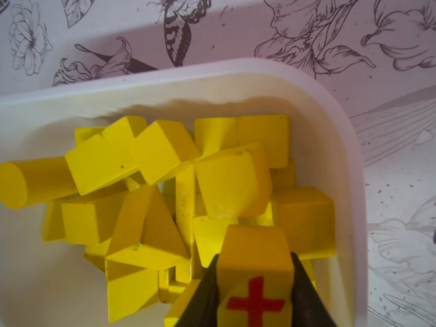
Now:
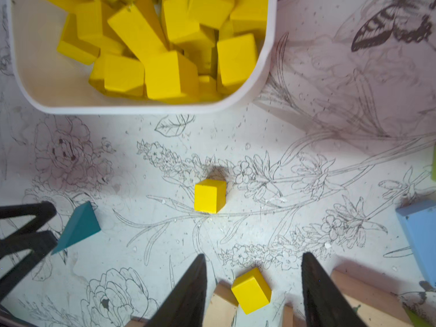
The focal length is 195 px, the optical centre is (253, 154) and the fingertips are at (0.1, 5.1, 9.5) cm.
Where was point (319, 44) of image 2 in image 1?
[388, 229]
